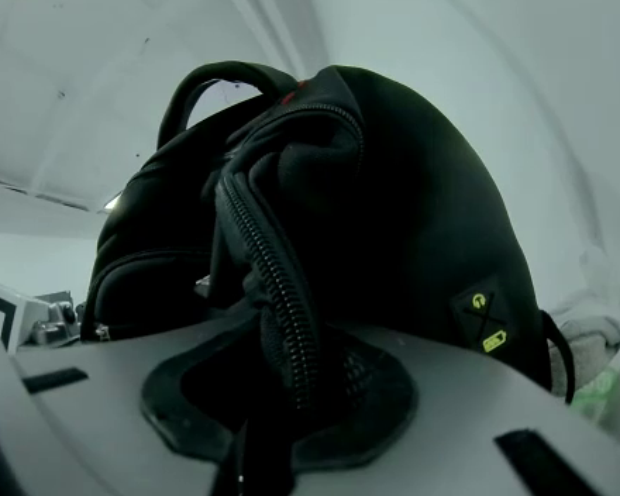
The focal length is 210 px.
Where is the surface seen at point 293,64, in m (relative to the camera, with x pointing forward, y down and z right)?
(1.512, -1.674, -0.112)

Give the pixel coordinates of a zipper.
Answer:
(272, 265)

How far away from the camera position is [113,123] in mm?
1787

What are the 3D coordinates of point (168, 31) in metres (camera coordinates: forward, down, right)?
(1.075, -1.946, -1.271)

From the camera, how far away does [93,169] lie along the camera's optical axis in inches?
93.26

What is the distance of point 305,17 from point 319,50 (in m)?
0.39

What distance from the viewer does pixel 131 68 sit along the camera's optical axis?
4.082ft

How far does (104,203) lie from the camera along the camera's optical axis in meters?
3.28

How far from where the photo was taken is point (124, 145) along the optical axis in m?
2.26

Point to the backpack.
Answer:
[399, 209]

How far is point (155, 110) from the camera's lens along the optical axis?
1934 millimetres

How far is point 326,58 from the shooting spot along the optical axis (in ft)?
5.05

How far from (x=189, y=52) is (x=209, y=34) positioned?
0.29 meters

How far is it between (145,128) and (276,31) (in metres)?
2.29

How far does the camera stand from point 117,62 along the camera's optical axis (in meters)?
1.10

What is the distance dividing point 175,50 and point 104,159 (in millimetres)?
2310
